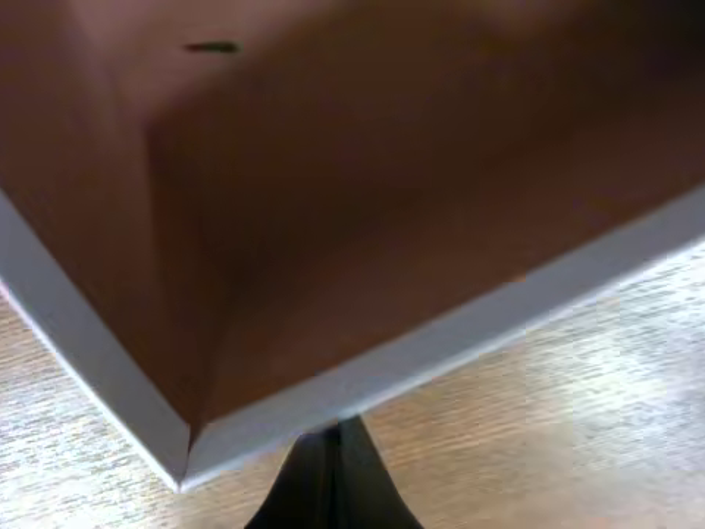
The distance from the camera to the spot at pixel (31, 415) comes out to 17.3 centimetres.
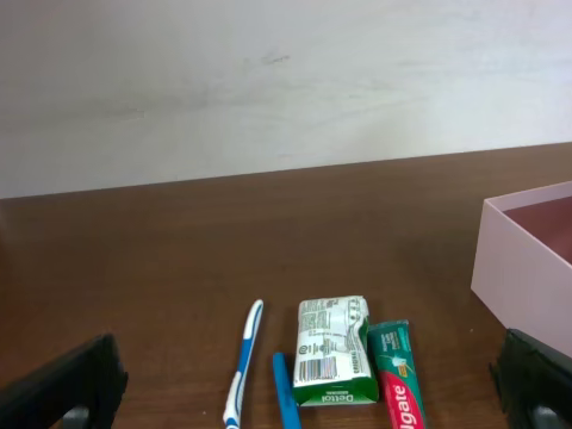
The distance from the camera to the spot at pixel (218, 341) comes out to 33.0 centimetres.
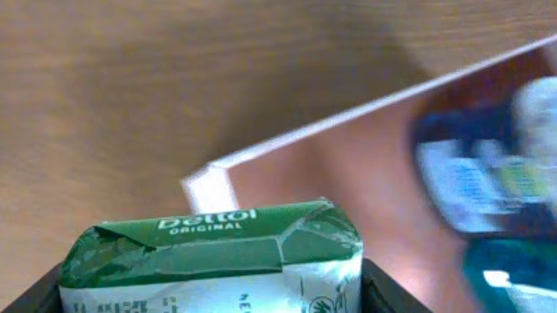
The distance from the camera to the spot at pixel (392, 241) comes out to 29.7 centimetres.
